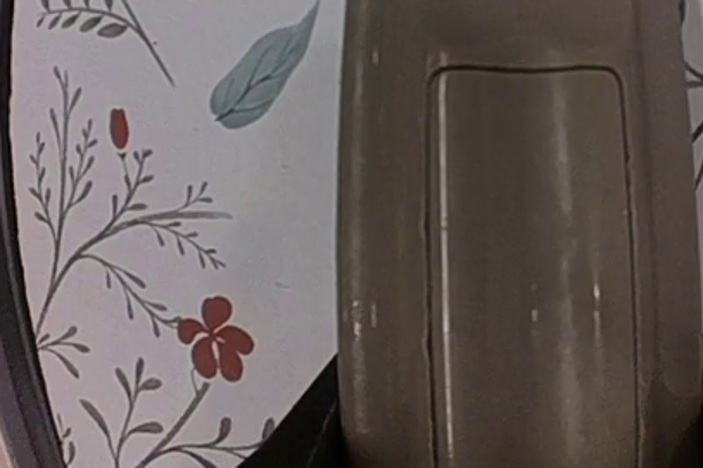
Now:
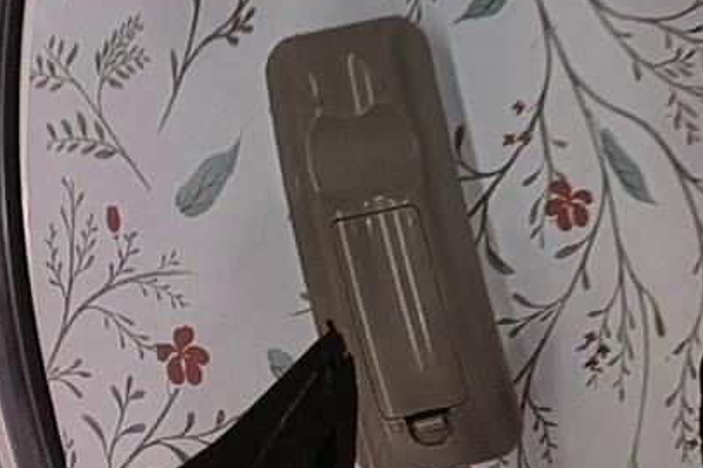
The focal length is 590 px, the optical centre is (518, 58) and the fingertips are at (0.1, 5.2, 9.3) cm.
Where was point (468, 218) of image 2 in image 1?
[690, 140]
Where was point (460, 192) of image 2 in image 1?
[683, 89]
